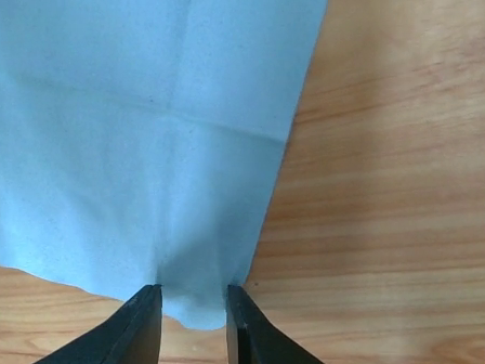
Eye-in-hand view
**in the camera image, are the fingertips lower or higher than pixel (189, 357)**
In the camera image, the fingertips appear higher than pixel (189, 357).

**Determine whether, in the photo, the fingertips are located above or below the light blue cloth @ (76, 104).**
The fingertips appear below the light blue cloth @ (76, 104) in the photo.

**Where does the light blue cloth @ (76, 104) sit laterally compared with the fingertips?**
Should be 3.2 cm left.

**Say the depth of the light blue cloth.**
Estimated at 12.9 cm.

